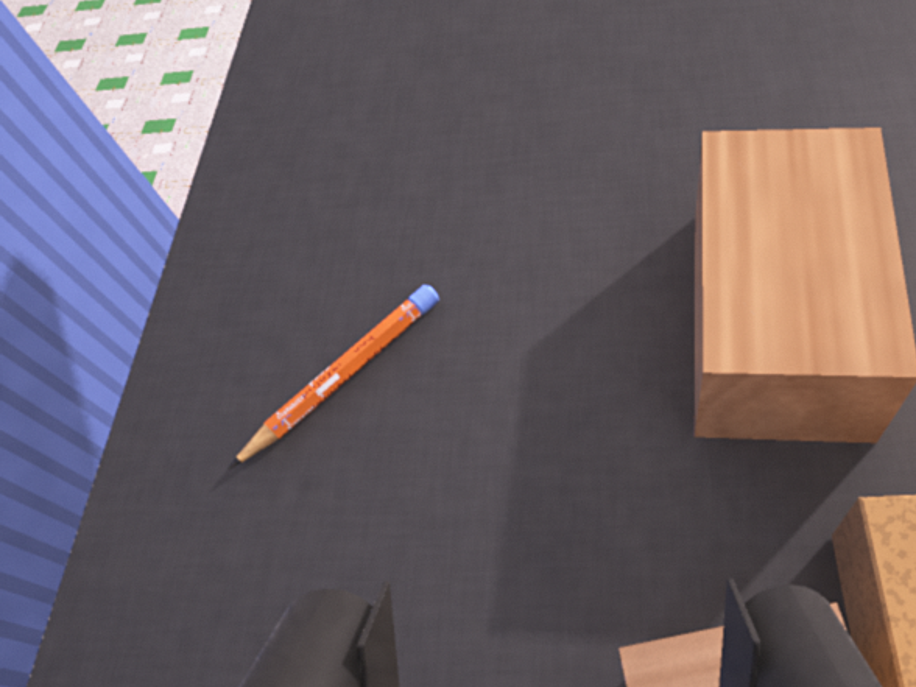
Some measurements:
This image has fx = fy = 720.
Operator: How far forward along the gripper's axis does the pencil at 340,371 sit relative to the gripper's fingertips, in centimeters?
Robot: About 14.4cm along the axis.
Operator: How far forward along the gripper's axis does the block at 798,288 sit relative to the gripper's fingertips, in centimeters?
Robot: About 11.1cm along the axis.
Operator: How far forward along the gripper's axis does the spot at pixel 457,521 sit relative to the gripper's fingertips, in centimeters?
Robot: About 10.9cm along the axis.
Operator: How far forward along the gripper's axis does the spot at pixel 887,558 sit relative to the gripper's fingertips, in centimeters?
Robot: About 6.3cm along the axis.
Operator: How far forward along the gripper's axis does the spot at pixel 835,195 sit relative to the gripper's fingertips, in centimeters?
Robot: About 13.3cm along the axis.
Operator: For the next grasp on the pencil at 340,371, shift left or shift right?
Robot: left
